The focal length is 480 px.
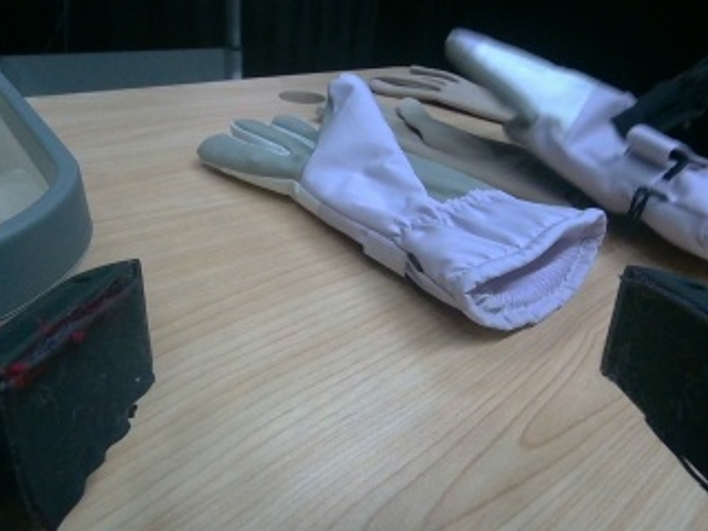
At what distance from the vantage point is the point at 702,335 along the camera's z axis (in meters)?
0.071

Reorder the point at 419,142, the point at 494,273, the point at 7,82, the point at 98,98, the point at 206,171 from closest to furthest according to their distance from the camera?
the point at 7,82 < the point at 494,273 < the point at 206,171 < the point at 419,142 < the point at 98,98

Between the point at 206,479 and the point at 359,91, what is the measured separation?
228mm

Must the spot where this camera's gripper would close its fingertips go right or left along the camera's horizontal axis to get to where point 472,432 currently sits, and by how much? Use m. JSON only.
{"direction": "right", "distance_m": 0.037}

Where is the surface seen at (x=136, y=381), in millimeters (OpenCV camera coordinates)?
(-37, 20, 80)

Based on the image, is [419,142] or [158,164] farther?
[419,142]

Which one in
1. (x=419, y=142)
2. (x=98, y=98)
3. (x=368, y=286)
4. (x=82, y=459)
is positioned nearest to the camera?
(x=82, y=459)

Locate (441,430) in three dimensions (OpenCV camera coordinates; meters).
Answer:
(0.030, 0.058, 0.169)

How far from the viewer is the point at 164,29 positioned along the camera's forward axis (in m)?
1.667

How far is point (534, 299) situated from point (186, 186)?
216 mm

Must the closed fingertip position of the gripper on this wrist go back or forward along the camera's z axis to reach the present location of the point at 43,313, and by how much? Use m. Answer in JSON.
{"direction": "back", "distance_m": 0.051}

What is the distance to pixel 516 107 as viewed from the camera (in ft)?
1.064

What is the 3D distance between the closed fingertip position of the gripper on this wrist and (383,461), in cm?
7.0

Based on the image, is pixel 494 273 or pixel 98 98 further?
pixel 98 98

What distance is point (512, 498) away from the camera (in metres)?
0.150

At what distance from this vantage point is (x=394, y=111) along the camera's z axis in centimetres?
45.9

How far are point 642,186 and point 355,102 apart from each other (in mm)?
172

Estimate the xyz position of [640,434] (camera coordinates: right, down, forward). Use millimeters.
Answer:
(103, 61, 177)

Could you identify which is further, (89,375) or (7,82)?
(7,82)

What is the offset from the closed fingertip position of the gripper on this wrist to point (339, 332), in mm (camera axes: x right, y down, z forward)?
(-11, 21, 91)

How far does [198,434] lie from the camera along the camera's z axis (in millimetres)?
154

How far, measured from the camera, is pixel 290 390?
0.575ft

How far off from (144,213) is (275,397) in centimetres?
15.4

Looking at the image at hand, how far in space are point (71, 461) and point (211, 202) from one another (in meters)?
0.239

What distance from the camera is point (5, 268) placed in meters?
0.080

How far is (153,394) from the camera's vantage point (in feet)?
0.542
